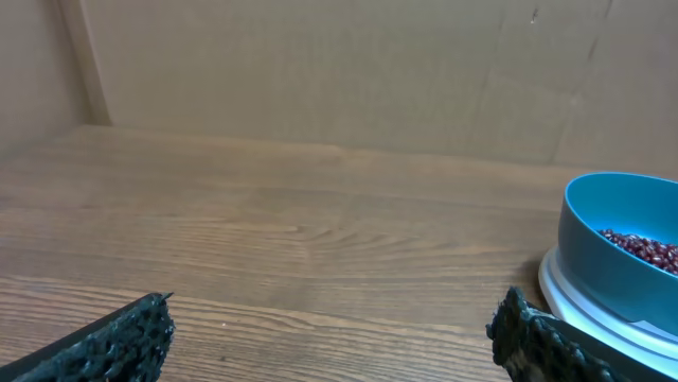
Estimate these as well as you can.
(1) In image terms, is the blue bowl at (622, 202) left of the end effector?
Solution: no
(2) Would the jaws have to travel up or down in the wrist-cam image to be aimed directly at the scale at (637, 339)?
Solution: Go down.
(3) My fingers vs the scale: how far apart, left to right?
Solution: I'd say 0.221 m to the right.
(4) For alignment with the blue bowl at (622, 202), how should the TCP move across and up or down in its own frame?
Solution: It's 0.279 m to the right and 0.085 m down.
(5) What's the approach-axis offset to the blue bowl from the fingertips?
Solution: Roughly 0.227 m.
